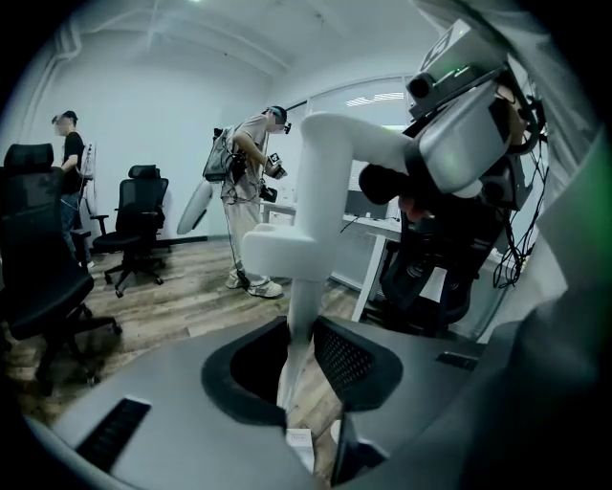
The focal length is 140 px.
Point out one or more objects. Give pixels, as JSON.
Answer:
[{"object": "thin white shaft", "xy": [298, 315]}]

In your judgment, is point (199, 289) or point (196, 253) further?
point (196, 253)

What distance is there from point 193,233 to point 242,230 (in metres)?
1.75

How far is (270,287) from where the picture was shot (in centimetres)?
116.5

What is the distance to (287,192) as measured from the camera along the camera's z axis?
214.3 cm

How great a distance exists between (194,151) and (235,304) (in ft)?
7.51

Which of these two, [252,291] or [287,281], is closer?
[252,291]

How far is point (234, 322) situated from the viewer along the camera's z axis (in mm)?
857

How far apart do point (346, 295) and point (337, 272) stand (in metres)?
0.34

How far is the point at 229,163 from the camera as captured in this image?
0.81 metres

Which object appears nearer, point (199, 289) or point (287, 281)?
point (199, 289)

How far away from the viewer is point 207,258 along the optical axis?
1635 millimetres

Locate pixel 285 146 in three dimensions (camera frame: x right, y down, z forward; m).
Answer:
(-0.298, -1.572, 2.000)

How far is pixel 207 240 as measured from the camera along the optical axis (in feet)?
7.34

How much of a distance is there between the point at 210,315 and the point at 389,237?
1.24 meters

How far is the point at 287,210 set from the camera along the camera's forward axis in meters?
1.17

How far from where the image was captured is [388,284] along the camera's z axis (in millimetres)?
685

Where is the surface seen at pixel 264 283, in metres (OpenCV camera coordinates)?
(-0.335, 0.316, 1.162)
